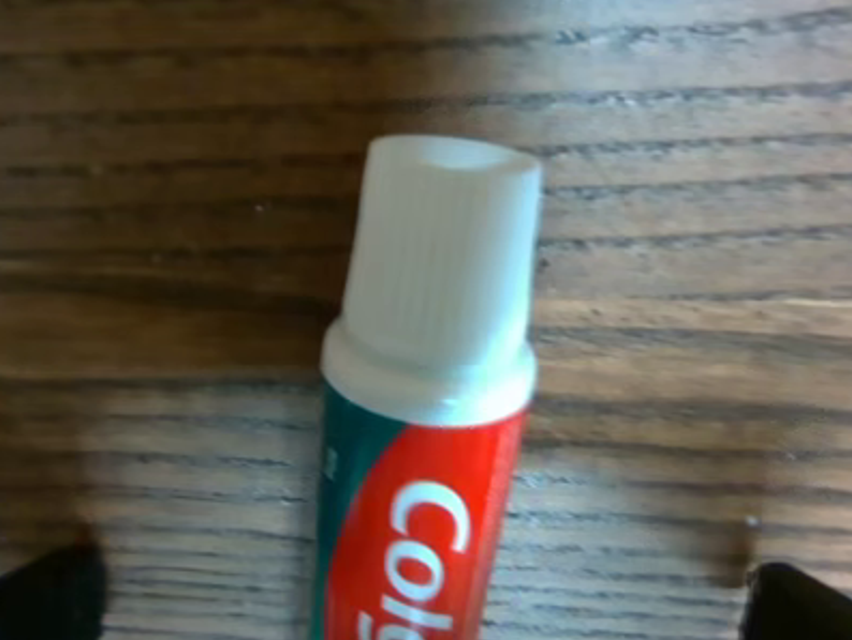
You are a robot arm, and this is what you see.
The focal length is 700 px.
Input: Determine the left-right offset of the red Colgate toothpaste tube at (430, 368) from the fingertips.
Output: Something like 0.2 cm right.
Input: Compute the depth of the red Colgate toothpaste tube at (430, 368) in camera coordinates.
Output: The camera is 6.2 cm from the red Colgate toothpaste tube at (430, 368).
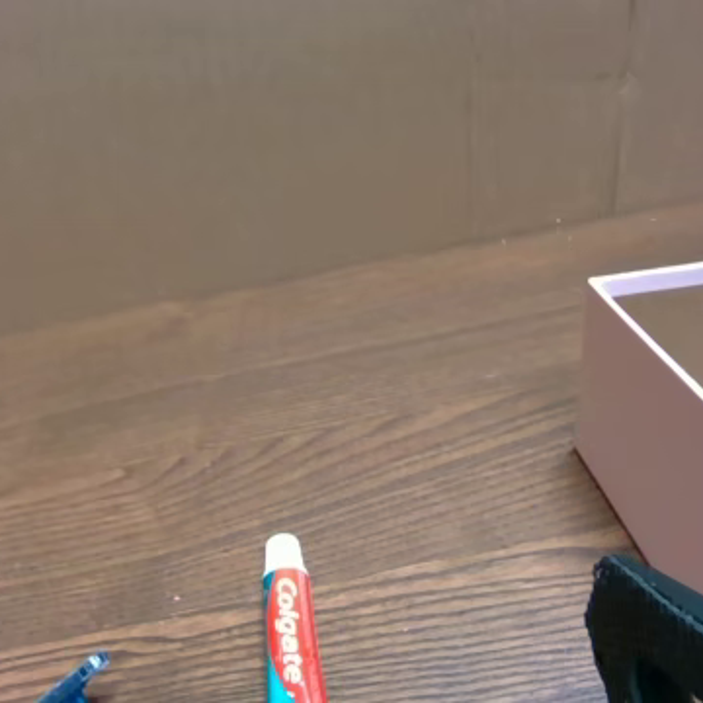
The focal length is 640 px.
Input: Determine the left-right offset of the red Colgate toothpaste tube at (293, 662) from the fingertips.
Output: Something like 0.4 cm right.
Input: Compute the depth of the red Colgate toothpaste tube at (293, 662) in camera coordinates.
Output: The camera is 24.7 cm from the red Colgate toothpaste tube at (293, 662).
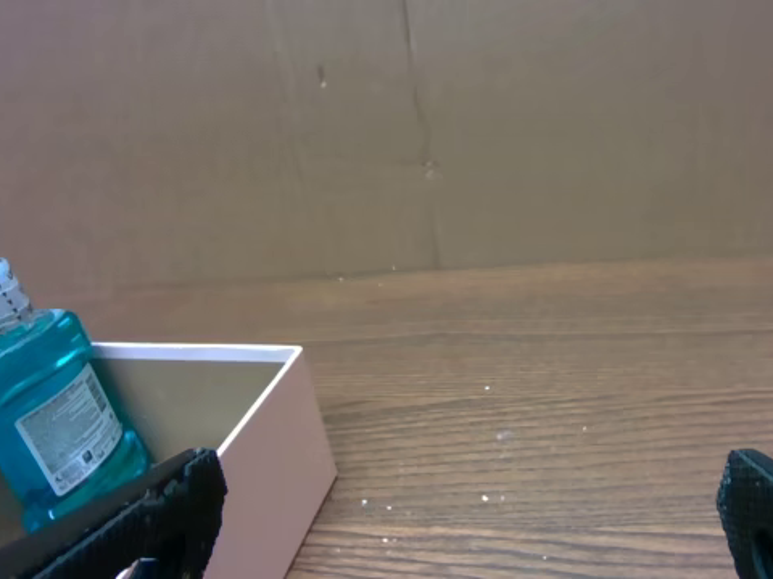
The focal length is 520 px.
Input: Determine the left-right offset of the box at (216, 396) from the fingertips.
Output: Something like 16.2 cm left.
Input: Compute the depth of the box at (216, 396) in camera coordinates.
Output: The camera is 33.7 cm from the box at (216, 396).
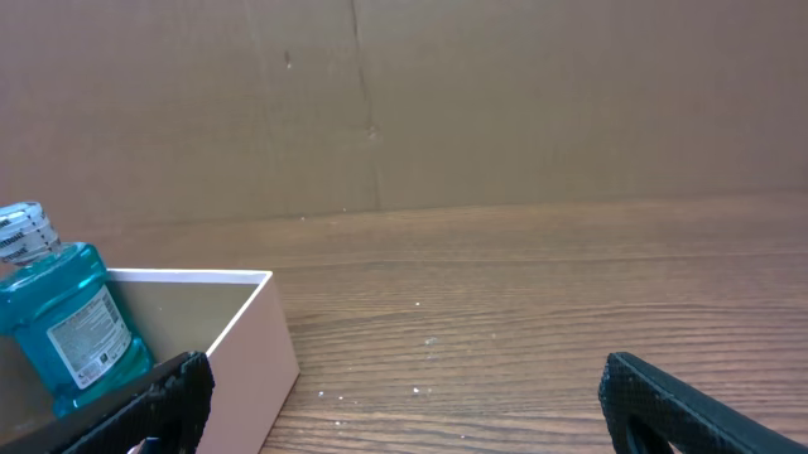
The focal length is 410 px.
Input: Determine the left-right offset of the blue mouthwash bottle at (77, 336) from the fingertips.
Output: Something like 23.3 cm left.
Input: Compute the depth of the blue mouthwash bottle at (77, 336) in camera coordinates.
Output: The camera is 29.2 cm from the blue mouthwash bottle at (77, 336).
